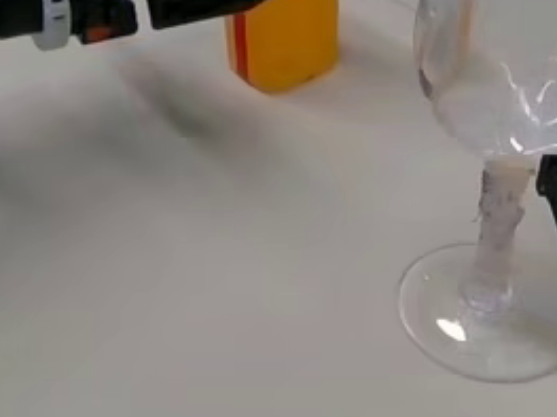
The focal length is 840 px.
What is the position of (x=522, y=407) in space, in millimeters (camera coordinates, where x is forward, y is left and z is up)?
(304, -81, -66)

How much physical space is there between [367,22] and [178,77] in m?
0.11

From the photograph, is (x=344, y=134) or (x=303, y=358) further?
(x=344, y=134)

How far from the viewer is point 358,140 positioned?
0.40m

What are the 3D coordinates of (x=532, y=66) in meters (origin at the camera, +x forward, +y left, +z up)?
(0.228, -0.067, 0.038)

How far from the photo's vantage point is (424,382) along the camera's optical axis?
1.018ft

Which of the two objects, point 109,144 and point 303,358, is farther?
point 109,144

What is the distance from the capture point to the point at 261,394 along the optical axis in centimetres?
30.7

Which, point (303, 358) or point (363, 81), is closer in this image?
point (303, 358)

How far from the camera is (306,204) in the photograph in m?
0.37

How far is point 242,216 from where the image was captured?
368mm

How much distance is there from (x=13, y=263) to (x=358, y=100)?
0.612 feet

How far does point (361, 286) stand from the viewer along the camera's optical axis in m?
0.34

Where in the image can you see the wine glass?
(532, 106)

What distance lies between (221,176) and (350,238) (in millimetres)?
68

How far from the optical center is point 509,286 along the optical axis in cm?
32.3

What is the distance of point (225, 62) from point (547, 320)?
214mm

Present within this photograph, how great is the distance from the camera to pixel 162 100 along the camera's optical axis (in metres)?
0.43
